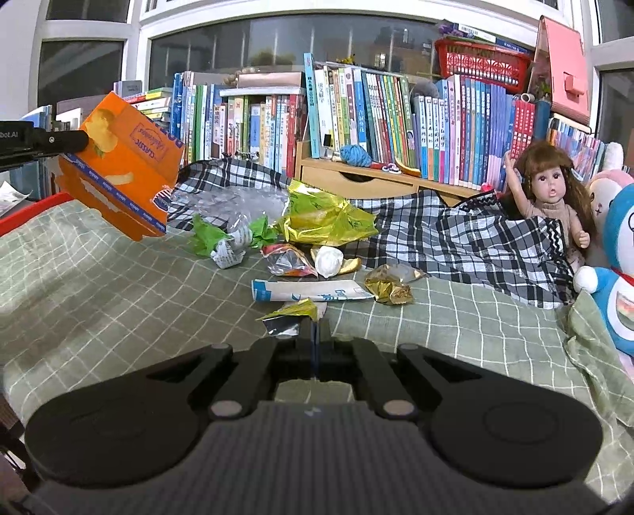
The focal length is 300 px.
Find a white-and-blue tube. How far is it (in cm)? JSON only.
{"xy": [312, 291], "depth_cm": 30.5}
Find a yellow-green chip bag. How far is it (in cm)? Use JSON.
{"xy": [325, 218], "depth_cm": 32.3}
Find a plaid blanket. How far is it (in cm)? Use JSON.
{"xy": [455, 234], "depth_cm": 50.6}
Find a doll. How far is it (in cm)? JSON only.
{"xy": [550, 194], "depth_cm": 35.9}
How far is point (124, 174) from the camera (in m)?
0.228
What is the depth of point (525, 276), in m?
0.366
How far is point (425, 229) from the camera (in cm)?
51.6
